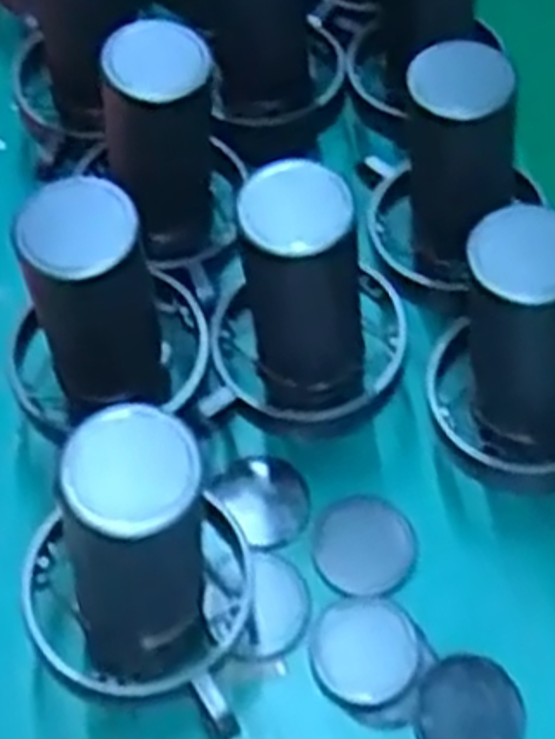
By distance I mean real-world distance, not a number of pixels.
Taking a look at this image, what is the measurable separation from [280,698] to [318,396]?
14.2cm

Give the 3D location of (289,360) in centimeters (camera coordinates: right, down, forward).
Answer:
(0.6, -0.5, 60.2)

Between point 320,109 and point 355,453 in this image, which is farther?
point 320,109

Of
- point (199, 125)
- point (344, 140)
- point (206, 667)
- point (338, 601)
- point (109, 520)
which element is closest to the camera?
point (109, 520)

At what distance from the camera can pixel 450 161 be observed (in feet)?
2.140

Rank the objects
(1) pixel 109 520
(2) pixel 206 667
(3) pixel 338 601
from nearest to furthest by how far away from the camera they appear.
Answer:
(1) pixel 109 520 < (2) pixel 206 667 < (3) pixel 338 601

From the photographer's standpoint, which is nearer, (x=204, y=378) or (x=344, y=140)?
(x=204, y=378)

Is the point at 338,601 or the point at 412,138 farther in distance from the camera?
the point at 412,138

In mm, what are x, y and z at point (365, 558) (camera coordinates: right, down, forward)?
(44, 93, 599)

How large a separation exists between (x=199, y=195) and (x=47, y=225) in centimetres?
17.8

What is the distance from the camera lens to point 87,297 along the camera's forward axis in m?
0.628

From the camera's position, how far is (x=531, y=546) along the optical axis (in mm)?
615

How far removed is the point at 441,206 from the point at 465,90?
0.116 meters

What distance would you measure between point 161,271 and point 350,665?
219mm

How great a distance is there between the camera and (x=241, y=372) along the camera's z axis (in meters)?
0.635

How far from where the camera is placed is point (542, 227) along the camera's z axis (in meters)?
0.497

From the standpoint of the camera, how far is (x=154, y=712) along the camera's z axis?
0.574 metres

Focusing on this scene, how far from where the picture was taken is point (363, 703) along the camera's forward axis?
562 mm

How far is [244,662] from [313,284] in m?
0.184

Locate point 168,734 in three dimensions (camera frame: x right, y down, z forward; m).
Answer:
(-0.050, 0.167, 0.570)

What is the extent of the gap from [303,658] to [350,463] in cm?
10.7

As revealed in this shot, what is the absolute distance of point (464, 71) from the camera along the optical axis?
55.7 cm

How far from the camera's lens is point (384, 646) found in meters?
0.575
